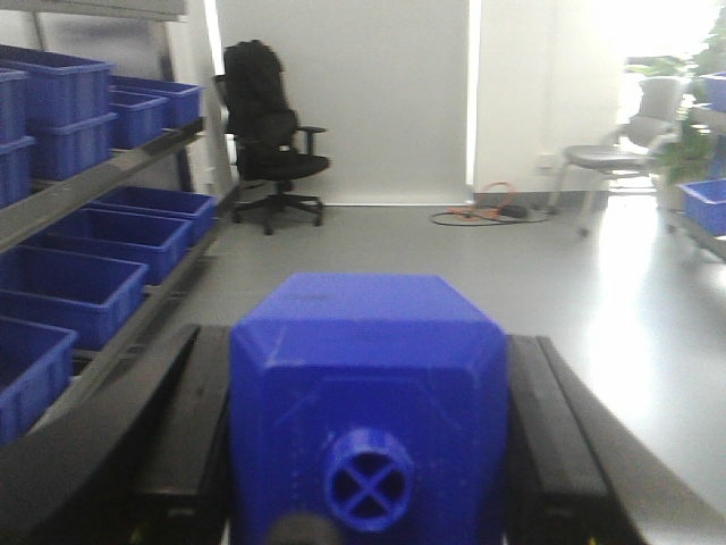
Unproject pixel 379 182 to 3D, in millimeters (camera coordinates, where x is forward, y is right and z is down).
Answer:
(3381, 191, -398)

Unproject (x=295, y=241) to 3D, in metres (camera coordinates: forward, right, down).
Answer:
(2.982, -0.274, -0.039)

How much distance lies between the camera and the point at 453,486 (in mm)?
81

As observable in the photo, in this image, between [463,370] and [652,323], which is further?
[652,323]

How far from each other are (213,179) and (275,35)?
0.88m

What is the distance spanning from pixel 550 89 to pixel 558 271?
3.839ft

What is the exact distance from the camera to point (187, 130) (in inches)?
94.95

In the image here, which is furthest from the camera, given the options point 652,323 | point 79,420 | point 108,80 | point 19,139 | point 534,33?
point 534,33

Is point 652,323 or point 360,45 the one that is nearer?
point 652,323

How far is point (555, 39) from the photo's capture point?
3.04m

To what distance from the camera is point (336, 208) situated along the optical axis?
11.397ft

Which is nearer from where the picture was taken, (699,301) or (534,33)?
(699,301)

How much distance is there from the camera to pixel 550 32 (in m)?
3.03

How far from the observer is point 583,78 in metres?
3.08

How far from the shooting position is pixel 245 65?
2.96 metres

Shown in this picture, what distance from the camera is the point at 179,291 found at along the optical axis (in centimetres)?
248.6

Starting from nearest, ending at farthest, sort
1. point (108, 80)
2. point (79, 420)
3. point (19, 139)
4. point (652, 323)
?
1. point (79, 420)
2. point (19, 139)
3. point (108, 80)
4. point (652, 323)

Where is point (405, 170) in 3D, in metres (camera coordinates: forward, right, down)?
(3.343, 0.343, -0.460)

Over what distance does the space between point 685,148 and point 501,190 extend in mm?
923

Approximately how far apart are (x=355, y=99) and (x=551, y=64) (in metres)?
1.08

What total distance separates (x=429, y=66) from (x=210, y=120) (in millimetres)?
1242

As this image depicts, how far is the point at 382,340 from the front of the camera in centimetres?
8.3

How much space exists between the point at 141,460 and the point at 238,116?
3.08m
